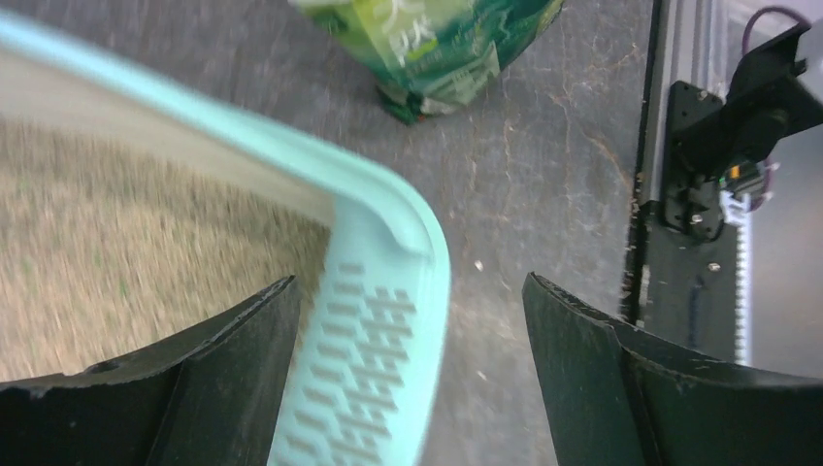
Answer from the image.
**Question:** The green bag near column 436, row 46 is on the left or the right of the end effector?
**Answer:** Right

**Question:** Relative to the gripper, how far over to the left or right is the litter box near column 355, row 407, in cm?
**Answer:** Left 3.4 centimeters

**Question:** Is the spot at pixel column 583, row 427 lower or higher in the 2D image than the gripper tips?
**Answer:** Lower

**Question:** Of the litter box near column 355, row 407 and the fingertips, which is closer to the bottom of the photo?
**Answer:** The litter box near column 355, row 407

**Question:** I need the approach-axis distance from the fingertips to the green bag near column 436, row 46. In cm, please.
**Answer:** Approximately 20.5 centimeters

